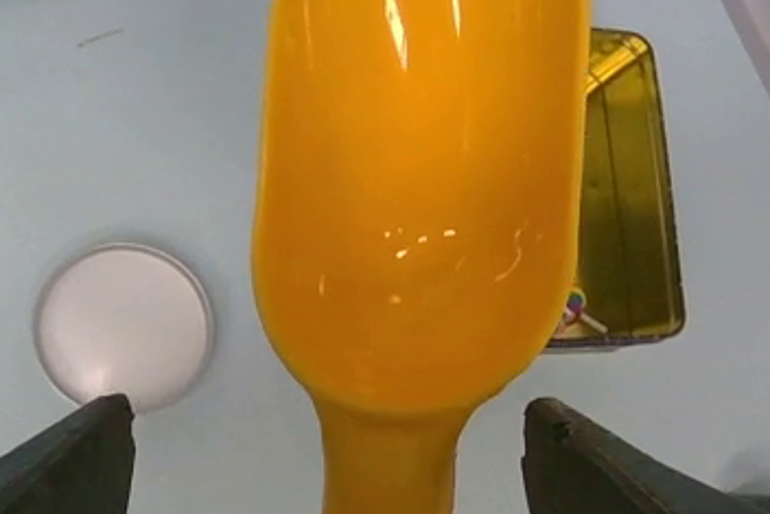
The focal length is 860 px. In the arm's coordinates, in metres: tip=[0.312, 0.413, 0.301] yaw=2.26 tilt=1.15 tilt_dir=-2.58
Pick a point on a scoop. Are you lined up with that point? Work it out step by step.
Scoop: pixel (416, 219)
Spot straight below the gripper: (324, 414)
Gap right in the image ≈ 0.015 m
Gap up in the image ≈ 0.033 m
Image right, in the arm's axes = (cos(yaw), sin(yaw)) = (cos(2.26), sin(2.26)) = (-0.636, 0.772)
Image up, in the arm's axes = (-sin(yaw), cos(yaw)) = (-0.772, -0.636)
Move = gap right × image right + gap up × image up = 0.015 × (-0.636, 0.772) + 0.033 × (-0.772, -0.636) = (-0.035, -0.009) m
New position = tip + move = (0.312, 0.413) + (-0.035, -0.009) = (0.277, 0.404) m
Length of the move = √((-0.035)² + (-0.009)²) = 0.036 m
Lined up (within 0.02 m)? 0.036 ≥ 0.02, so no
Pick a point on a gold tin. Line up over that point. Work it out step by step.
Gold tin: pixel (624, 302)
Spot straight below the gripper: (324, 414)
Gap right in the image ≈ 0.240 m
Gap up in the image ≈ 0.101 m
Image right, in the arm's axes = (cos(yaw), sin(yaw)) = (cos(2.26), sin(2.26)) = (-0.636, 0.772)
Image up, in the arm's axes = (-sin(yaw), cos(yaw)) = (-0.772, -0.636)
Move = gap right × image right + gap up × image up = 0.240 × (-0.636, 0.772) + 0.101 × (-0.772, -0.636) = (-0.231, 0.121) m
New position = tip + move = (0.312, 0.413) + (-0.231, 0.121) = (0.081, 0.534) m
Length of the move = √((-0.231)² + 0.121²) = 0.261 m
Already lined up (within 0.02 m)? 0.261 ≥ 0.02, so no
